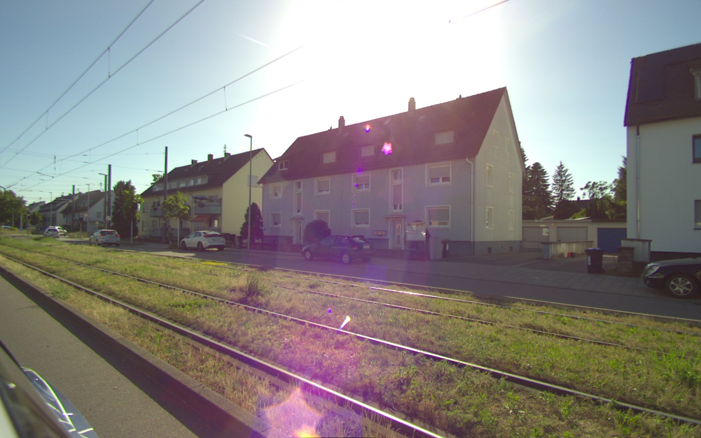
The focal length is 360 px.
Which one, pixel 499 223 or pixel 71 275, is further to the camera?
pixel 499 223

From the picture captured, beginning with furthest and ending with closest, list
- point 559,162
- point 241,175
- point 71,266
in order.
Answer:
point 559,162, point 241,175, point 71,266

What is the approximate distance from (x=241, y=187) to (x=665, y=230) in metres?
39.4

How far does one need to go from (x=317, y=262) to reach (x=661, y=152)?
16.8 m

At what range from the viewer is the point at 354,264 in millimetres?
17005

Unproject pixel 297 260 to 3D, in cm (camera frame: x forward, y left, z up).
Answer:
(1936, 254, -220)

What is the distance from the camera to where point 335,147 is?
3161cm

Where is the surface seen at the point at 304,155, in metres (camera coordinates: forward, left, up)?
(36.63, 4.05, 6.12)

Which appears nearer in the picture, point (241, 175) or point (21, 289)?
point (21, 289)

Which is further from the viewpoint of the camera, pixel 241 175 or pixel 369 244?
pixel 241 175

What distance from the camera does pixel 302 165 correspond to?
35020mm

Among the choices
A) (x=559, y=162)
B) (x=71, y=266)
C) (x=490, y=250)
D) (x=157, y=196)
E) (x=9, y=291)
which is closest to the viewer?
(x=9, y=291)

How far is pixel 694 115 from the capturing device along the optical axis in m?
16.0

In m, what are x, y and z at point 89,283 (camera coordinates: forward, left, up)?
(9.21, 6.45, -1.61)

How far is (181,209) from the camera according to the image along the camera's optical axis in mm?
29939

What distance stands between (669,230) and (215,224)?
4095 centimetres

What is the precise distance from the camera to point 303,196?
3303cm

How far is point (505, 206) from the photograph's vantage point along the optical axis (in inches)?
1052

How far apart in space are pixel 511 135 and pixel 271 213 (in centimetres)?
2240

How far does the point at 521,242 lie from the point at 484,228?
785 centimetres

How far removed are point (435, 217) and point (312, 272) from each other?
13776 mm

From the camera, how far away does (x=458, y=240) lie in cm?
2315

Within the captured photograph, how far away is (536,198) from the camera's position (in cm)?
7836
